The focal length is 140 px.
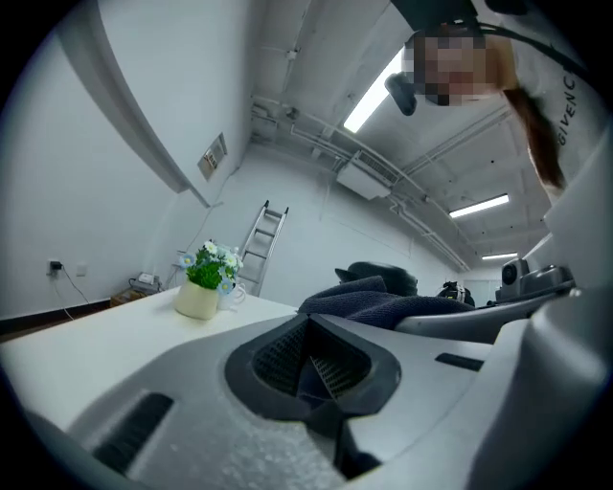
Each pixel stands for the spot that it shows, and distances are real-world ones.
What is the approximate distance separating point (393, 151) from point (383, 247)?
77.55 inches

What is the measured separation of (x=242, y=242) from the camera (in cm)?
217.1

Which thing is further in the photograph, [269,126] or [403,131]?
[269,126]

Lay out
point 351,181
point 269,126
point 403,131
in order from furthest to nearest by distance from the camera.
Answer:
point 351,181 → point 269,126 → point 403,131

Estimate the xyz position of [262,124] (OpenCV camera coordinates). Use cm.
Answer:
(-75.5, -207.9, 204.2)

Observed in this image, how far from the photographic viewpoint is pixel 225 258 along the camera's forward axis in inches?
11.39

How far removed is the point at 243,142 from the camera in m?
2.109

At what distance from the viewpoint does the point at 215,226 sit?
206.7cm

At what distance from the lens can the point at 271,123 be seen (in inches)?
78.65

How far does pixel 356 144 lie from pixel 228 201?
8.217ft

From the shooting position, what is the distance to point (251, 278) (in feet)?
6.950

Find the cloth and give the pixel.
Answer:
[378, 304]

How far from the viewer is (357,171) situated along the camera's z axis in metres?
2.290

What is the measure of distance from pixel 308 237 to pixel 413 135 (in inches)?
98.49

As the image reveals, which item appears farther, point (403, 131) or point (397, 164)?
point (397, 164)

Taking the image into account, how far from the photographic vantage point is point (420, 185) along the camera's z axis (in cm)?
263.6

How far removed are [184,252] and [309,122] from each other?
288.3 cm

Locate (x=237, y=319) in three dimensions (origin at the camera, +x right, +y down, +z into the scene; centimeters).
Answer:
(-19.8, 21.5, 36.4)
